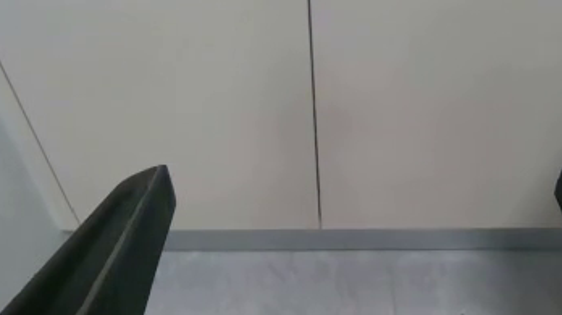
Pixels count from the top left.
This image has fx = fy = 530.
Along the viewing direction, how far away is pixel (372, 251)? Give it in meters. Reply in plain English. The depth is 1.014 metres.
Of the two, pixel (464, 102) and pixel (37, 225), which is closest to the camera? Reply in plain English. Pixel (464, 102) is closer.
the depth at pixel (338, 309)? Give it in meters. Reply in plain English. Close to 0.920 metres.
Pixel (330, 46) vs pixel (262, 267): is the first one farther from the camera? no
